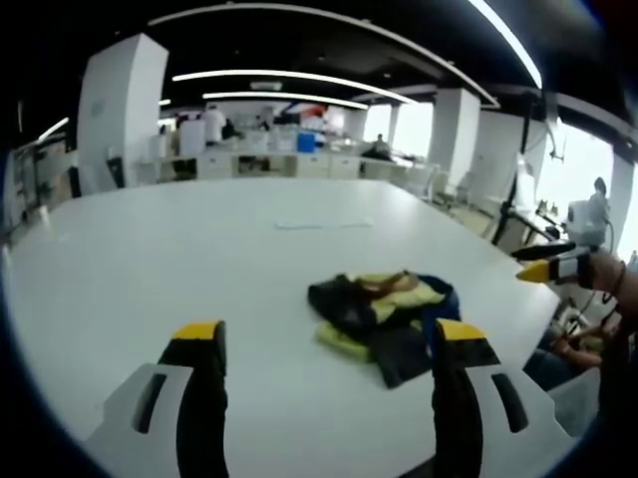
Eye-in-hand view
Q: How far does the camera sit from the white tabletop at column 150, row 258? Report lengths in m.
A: around 0.350 m
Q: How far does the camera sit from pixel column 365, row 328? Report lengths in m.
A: around 0.256 m
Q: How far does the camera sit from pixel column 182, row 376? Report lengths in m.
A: around 0.051 m
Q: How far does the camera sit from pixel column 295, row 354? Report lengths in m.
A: around 0.239 m
